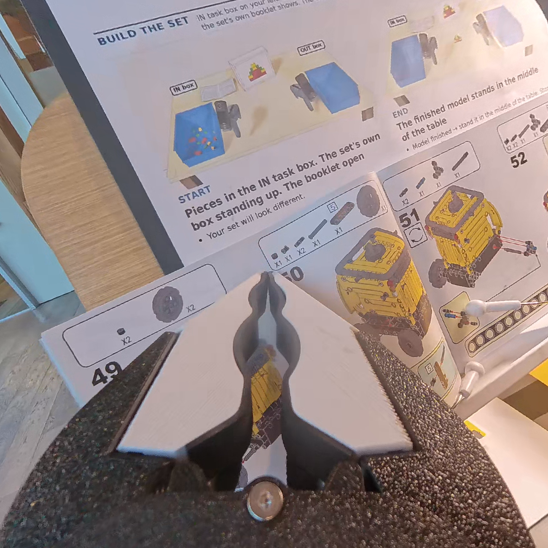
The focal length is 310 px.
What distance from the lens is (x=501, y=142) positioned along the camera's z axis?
0.202 m

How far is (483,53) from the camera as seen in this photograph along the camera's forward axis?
0.683 feet

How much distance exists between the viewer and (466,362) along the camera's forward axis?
0.176 meters

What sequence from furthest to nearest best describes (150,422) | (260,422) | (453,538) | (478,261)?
(478,261) > (260,422) > (150,422) > (453,538)

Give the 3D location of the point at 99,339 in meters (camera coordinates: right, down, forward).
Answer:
(-0.073, 0.028, 0.126)

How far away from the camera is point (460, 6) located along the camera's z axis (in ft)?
0.683

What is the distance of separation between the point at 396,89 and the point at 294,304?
0.504ft

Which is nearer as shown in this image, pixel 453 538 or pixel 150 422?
pixel 453 538

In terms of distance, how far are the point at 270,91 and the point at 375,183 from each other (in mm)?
71

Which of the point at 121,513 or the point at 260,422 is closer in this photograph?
the point at 121,513

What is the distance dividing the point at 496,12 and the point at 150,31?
21.4cm

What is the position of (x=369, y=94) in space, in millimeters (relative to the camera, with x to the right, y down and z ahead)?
(54, -99, 183)

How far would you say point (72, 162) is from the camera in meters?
0.142

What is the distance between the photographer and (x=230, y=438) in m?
0.065

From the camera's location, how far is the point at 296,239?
148 millimetres

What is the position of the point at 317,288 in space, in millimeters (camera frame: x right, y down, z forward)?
(21, 8, 146)

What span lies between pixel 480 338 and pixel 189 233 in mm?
178

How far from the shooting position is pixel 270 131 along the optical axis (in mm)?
164

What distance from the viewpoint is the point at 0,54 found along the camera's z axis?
2.683 m

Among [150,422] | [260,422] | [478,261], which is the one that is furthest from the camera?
[478,261]

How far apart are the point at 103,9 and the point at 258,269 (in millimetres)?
137

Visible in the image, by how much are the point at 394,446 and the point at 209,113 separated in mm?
159
